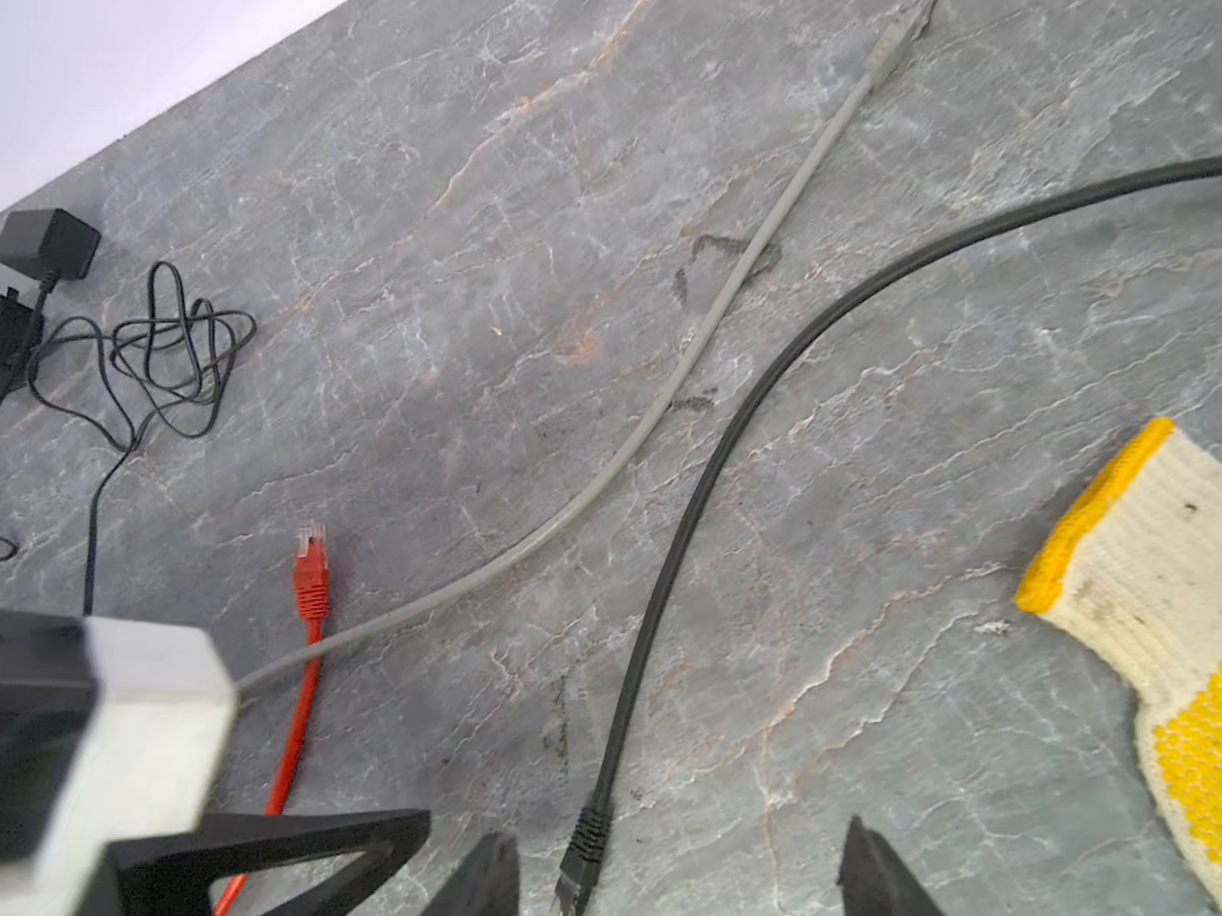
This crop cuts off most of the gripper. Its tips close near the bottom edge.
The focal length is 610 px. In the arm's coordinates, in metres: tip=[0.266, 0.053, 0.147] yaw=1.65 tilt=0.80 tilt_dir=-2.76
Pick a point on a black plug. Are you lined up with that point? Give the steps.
Black plug: pixel (582, 859)
Spot straight below the gripper: (784, 778)
Gap right in the image ≈ -0.072 m
Gap up in the image ≈ -0.026 m
Image right, in the arm's axes = (cos(yaw), sin(yaw)) = (cos(1.65), sin(1.65)) = (-0.079, 0.997)
Image up, in the arm's axes = (-sin(yaw), cos(yaw)) = (-0.997, -0.079)
Move = gap right × image right + gap up × image up = -0.072 × (-0.079, 0.997) + (-0.026) × (-0.997, -0.079) = (0.032, -0.070) m
New position = tip + move = (0.266, 0.053) + (0.032, -0.070) = (0.298, -0.017) m
Distance to move = √(0.032² + (-0.070)²) = 0.077 m
Lined up (within 0.02 m)? 0.077 ≥ 0.02, so no
